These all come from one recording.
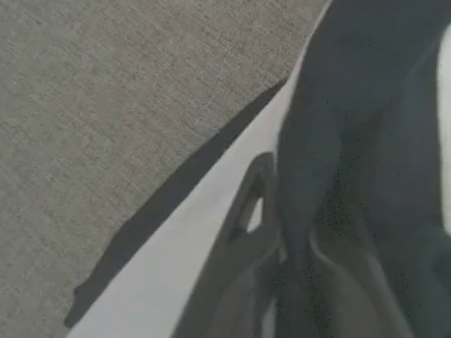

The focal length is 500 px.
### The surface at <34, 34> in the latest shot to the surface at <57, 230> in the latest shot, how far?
approx 6.7 cm

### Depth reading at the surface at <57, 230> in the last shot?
That's 16.3 cm.

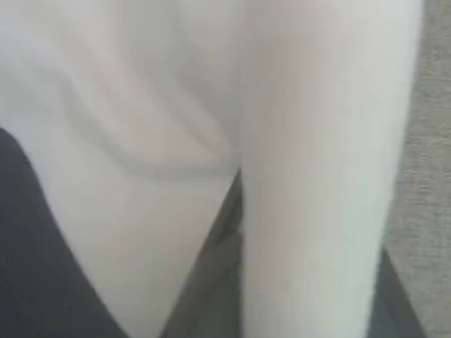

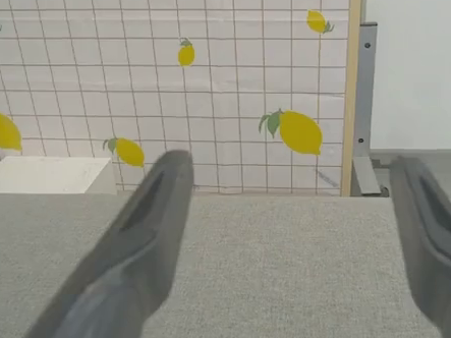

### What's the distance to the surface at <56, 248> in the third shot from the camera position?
It's 39.8 cm away.

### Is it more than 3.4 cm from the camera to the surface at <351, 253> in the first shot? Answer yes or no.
Yes

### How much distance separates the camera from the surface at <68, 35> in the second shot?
I'd say 13.4 cm.

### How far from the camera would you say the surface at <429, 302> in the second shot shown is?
Looks like 14.5 cm.

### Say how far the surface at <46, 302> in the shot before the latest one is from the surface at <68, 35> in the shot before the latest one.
Somewhere around 7.4 cm.

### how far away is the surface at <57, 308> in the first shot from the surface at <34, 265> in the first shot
Looks like 1.5 cm.

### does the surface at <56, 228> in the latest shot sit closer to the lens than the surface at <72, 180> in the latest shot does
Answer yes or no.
Yes

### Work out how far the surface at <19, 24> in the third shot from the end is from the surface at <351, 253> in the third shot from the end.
14.6 cm or so.

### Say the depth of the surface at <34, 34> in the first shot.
The camera is 17.2 cm from the surface at <34, 34> in the first shot.

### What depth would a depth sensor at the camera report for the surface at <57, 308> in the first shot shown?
About 16.2 cm from the camera.

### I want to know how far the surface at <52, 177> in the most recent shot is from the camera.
Around 96.5 cm.

